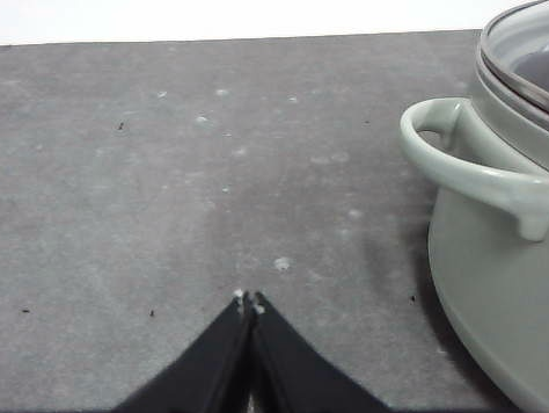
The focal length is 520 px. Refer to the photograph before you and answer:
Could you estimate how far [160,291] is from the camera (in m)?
0.308

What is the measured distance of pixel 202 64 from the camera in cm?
63.9

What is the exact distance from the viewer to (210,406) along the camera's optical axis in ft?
0.260

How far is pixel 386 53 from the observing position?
0.646 metres

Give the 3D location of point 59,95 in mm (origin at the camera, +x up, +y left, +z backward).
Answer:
(121, 234, -563)

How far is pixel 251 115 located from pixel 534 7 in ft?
0.907

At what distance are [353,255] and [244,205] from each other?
9.2cm

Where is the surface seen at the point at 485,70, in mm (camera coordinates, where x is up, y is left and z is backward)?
(56, -86, -220)

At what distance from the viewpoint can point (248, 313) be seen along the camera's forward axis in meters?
0.117

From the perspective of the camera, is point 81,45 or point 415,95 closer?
point 415,95

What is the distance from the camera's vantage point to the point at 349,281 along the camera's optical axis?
0.315 meters

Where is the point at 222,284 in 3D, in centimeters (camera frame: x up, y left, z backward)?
(-4.7, 3.1, -31.3)

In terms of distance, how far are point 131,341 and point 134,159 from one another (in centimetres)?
20.4

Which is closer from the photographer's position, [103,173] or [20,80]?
[103,173]

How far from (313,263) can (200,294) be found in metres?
0.072

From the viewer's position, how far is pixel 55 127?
0.497 metres

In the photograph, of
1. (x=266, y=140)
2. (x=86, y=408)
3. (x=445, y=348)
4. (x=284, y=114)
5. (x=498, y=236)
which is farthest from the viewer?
(x=284, y=114)

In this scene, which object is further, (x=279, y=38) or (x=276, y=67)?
(x=279, y=38)

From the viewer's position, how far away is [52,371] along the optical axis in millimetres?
261

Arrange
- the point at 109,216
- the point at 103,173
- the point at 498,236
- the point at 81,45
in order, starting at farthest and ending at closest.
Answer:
the point at 81,45
the point at 103,173
the point at 109,216
the point at 498,236

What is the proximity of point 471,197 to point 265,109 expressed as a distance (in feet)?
1.164

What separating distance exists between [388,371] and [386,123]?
11.05 inches

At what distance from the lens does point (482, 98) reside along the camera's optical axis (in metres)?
0.217
